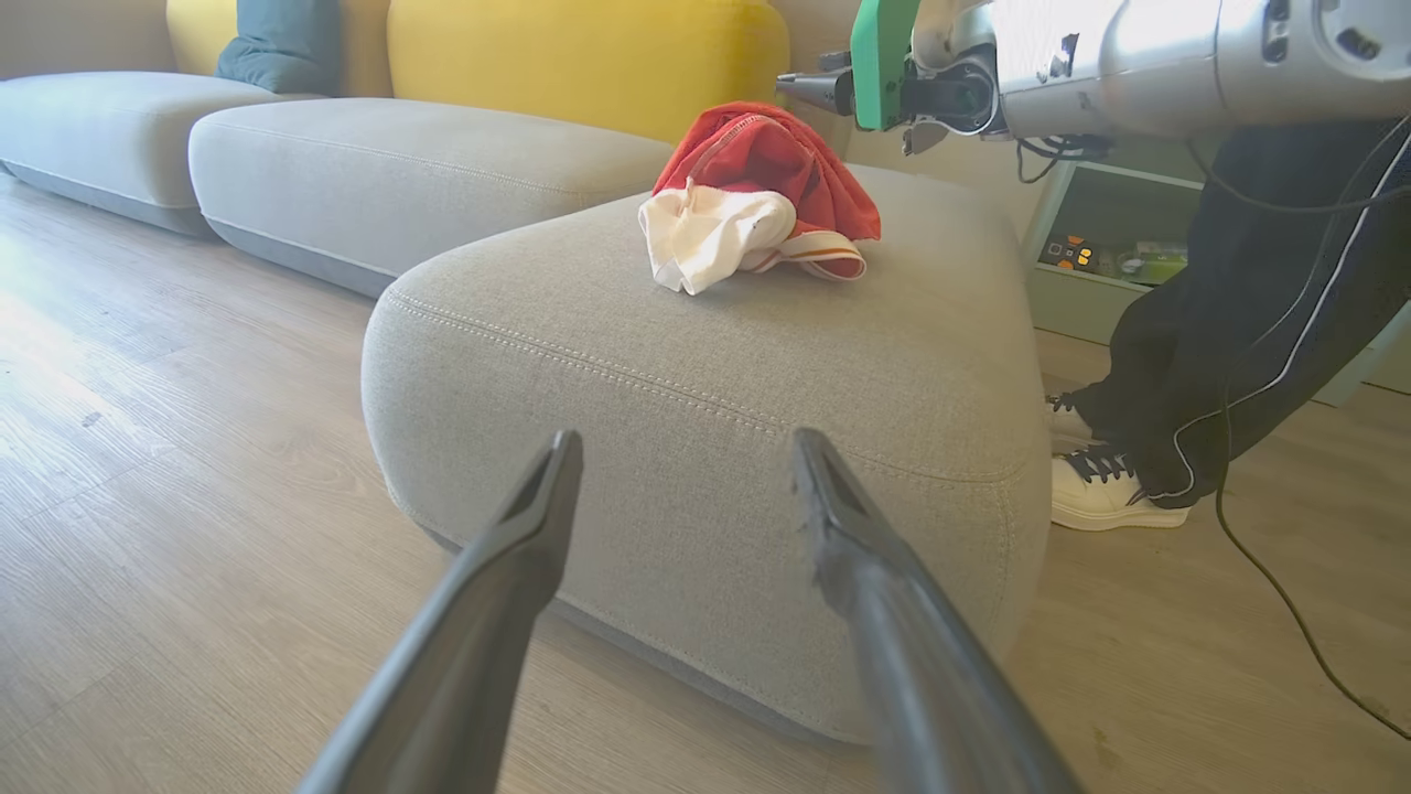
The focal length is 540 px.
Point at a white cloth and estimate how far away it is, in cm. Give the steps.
Position in the image: (718, 229)
Endpoints: (649, 252), (793, 206)
Size in the image = sqrt((793 - 649)^2 + (252 - 206)^2) = 151 px
Actual size ≈ 11.3 cm
Distance from the camera = focal length * actual size / size in the image = 540 * 11.3 / 151 = 40.4 cm
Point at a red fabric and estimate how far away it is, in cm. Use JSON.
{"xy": [752, 150], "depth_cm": 44.2}
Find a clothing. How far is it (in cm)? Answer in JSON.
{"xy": [1193, 323], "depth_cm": 66.4}
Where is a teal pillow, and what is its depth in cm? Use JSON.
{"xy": [281, 56], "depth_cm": 143.2}
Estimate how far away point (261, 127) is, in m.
1.044
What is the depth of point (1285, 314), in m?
0.572
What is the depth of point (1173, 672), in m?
0.591
